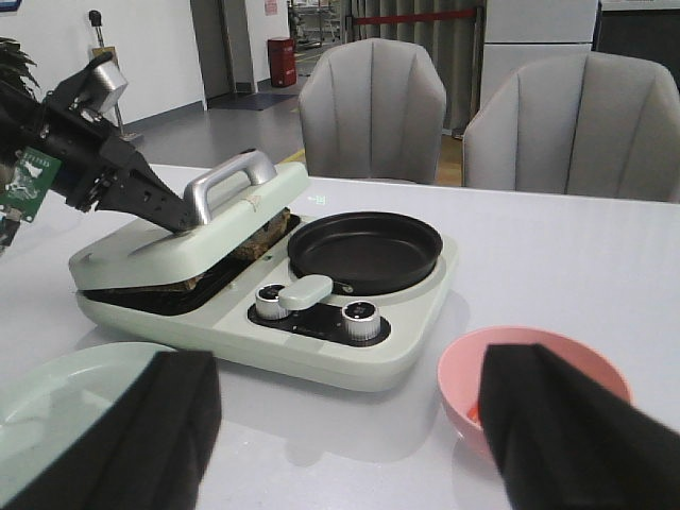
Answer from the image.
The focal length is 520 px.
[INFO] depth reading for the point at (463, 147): 124.7 cm.
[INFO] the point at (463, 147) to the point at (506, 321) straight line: 77.3 cm.
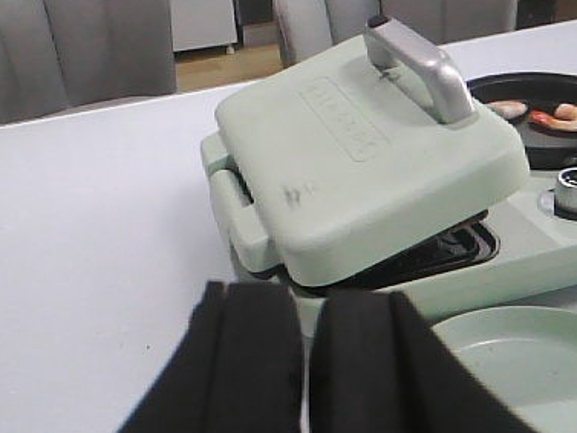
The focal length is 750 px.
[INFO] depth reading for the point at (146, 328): 54.3 cm.
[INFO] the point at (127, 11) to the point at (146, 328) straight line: 128.8 cm.
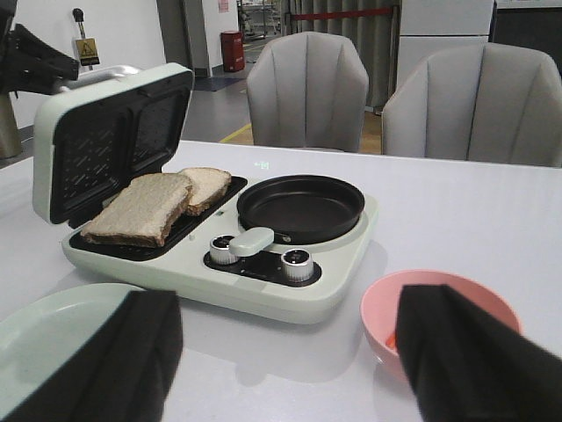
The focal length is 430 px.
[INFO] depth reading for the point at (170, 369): 9.5 cm.
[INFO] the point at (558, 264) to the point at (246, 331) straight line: 39.4 cm.
